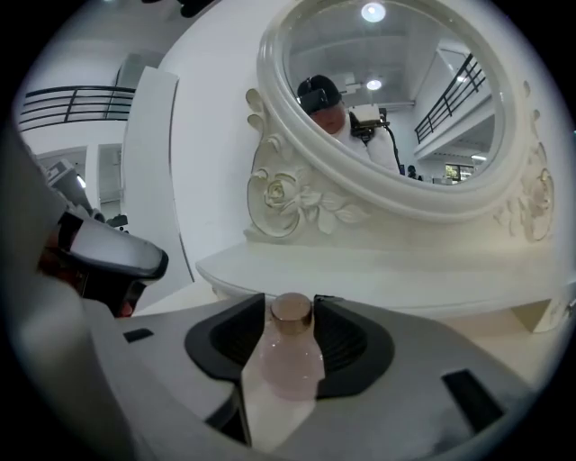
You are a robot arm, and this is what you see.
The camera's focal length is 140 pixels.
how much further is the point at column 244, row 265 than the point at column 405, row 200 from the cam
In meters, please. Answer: 0.058
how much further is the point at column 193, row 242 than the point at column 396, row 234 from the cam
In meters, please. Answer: 0.418
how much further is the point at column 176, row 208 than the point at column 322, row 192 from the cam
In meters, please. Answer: 0.420
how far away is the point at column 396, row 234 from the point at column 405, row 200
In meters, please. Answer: 0.052
